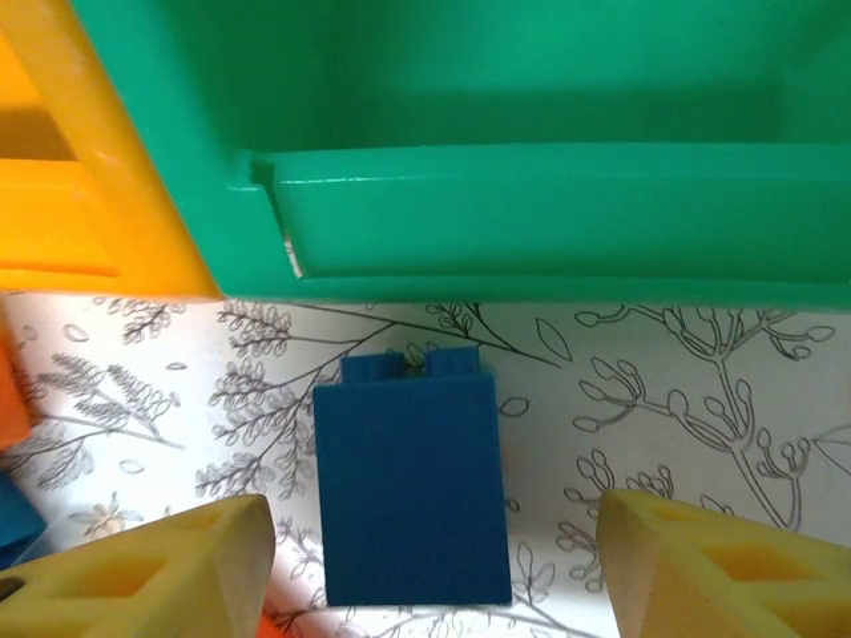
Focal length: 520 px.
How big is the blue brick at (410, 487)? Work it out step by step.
Actual size: about 4.9 cm
Opposite edges: (402, 360), (419, 604)
Size in pixels = sqrt((419 - 402)^2 + (604 - 360)^2) = 245 px
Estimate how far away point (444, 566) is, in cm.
8.7
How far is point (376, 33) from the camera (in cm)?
12.0
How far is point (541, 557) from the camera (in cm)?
11.4
